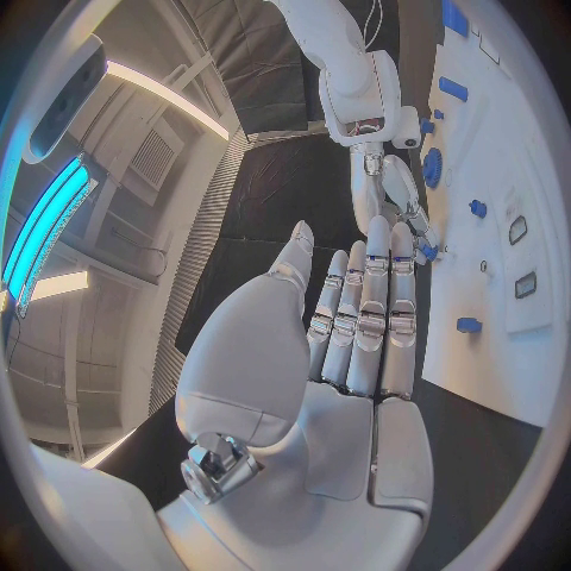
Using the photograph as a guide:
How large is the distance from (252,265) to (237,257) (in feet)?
0.482

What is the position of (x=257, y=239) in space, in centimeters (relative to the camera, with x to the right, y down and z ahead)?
(-19.1, -23.5, 96.6)

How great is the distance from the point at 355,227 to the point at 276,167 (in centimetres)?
68.3

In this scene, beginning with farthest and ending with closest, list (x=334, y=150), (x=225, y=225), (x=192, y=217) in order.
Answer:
1. (x=192, y=217)
2. (x=225, y=225)
3. (x=334, y=150)

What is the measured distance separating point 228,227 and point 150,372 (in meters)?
1.551

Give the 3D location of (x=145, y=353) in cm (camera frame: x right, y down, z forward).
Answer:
(-166.2, 61.7, 139.8)

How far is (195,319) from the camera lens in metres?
1.055

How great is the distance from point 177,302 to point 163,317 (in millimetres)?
296

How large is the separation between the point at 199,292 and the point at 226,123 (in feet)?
6.014

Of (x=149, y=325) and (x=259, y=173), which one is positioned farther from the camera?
(x=149, y=325)

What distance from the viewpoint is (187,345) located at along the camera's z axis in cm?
102.8

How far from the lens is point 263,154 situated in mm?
1138

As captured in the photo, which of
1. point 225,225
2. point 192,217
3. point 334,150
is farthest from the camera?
point 192,217

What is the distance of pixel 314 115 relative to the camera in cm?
99.5

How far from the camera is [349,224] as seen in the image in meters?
0.757

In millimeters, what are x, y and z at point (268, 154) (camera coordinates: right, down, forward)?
(-162, -842, 1114)

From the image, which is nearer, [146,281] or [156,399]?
[156,399]

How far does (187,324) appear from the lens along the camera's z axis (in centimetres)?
108.2

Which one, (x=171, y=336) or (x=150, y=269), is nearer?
(x=171, y=336)

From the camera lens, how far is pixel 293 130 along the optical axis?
3.520ft

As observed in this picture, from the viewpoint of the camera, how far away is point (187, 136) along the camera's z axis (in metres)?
1.788

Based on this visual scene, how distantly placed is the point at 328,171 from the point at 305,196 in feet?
0.650

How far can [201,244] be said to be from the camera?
1.265 m
